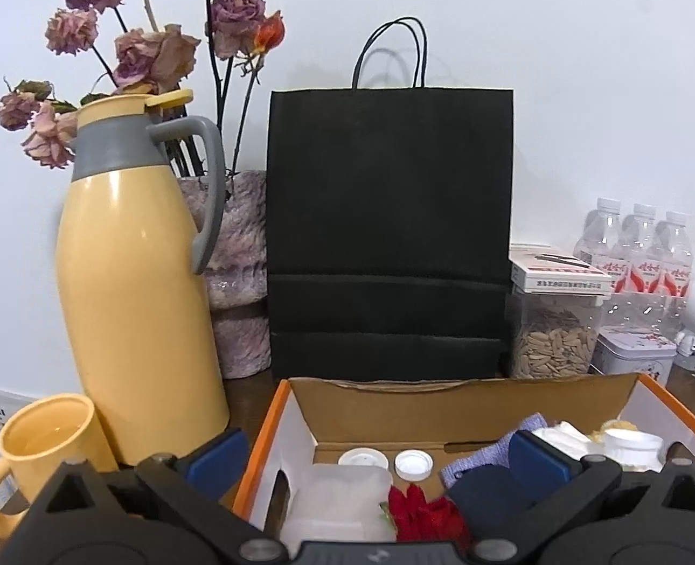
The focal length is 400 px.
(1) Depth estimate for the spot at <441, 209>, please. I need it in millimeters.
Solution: The depth is 391 mm.
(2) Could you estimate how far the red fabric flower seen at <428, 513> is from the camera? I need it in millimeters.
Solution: The depth is 183 mm.
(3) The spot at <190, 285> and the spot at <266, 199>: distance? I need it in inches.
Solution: About 5.6 in.
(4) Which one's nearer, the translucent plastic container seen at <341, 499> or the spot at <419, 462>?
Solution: the translucent plastic container seen at <341, 499>
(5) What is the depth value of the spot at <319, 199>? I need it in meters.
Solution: It's roughly 0.411 m from the lens.
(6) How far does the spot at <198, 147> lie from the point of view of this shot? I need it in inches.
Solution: Roughly 17.5 in.
